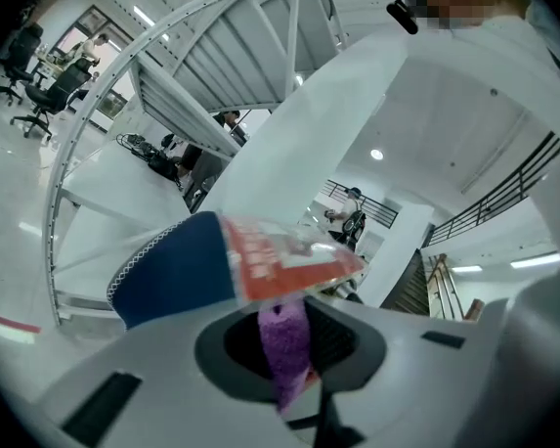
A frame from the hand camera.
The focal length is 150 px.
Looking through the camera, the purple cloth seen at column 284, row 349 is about 3.1 inches away.
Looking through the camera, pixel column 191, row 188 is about 56.1 inches away.
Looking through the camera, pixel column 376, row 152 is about 185.6 inches away.
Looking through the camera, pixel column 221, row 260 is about 11.1 inches away.
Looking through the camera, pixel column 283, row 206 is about 17.9 inches away.
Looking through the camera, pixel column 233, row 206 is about 15.1 inches away.
